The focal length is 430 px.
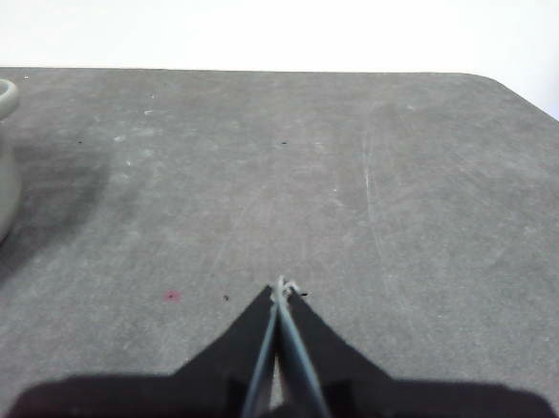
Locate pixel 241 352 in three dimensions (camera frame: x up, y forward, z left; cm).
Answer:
(-2.9, 8.7, 0.8)

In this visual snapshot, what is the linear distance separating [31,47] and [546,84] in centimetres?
86.6

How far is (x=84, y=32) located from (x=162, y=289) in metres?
0.56

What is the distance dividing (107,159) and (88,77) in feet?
0.96

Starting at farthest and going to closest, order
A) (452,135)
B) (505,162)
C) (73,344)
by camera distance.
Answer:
(452,135)
(505,162)
(73,344)

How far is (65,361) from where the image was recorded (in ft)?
0.80

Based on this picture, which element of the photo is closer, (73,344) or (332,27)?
(73,344)

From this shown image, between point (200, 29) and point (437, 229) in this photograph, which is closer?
point (437, 229)

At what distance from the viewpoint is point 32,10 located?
667mm

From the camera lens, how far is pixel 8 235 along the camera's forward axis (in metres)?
0.34

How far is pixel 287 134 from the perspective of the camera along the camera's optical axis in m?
0.52

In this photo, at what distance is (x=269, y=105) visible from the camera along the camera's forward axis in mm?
597

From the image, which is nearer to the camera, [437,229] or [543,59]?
[437,229]

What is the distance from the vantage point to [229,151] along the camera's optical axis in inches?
18.64

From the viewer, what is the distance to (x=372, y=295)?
294 mm

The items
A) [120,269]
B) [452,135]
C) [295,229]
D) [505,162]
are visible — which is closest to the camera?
[120,269]

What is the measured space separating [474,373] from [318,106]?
430 millimetres

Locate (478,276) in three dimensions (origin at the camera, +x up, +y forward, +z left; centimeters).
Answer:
(-4.9, 31.3, -14.4)

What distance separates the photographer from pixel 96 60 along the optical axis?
2.336ft

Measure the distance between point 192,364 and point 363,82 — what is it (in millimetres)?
675

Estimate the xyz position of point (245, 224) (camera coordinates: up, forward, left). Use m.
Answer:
(-0.013, 0.357, 0.029)

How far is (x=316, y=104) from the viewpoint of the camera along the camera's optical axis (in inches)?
23.88

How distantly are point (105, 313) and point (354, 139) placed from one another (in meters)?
0.34
